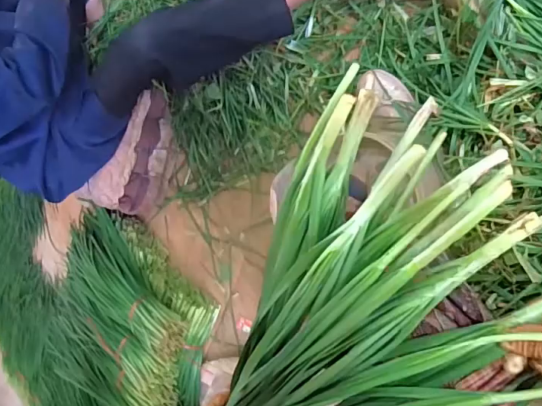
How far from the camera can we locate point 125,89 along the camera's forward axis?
77.3cm

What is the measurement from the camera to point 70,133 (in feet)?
2.696

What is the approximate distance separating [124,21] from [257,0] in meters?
0.392

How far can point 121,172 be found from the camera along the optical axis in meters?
0.951

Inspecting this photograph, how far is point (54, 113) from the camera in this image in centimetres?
80.7

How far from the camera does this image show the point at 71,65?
34.11 inches

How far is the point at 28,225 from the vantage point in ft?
4.922

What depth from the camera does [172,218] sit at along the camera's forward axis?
43.10 inches

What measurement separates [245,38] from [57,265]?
1008 mm

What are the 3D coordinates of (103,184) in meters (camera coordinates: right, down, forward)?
(-0.363, -0.044, 0.952)

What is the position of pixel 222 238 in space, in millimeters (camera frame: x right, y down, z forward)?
(-102, 70, 973)

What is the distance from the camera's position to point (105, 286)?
3.120 feet

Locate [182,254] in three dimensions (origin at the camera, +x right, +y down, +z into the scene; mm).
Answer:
(-209, 111, 1066)

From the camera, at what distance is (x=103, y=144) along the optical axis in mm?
881
